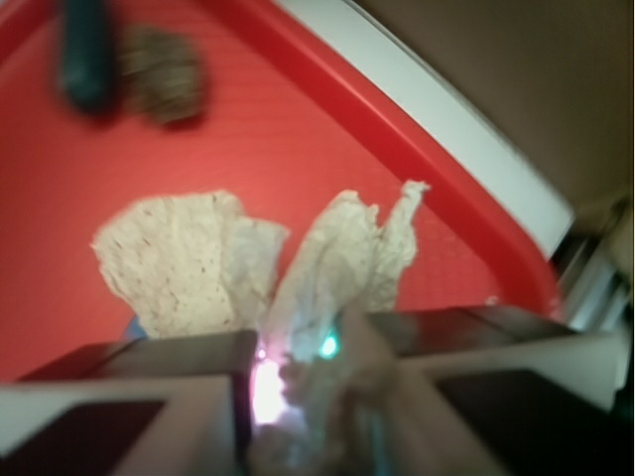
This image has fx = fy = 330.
Measure pixel x=74, y=281 to pixel x=474, y=298, straight line. Use millimeters. Use a full sentence.
Answer: The distance from pixel x=74, y=281 to pixel x=474, y=298 is 179 mm.
the depth at pixel x=415, y=142 (millimeters)? Use a full sentence.
Answer: Pixel x=415, y=142 sits 135 mm from the camera.
How far is pixel x=175, y=148 from me, looking through this camera (millimeters)? Use a full sentence.
Answer: The camera's distance to pixel x=175, y=148 comes out to 140 mm.
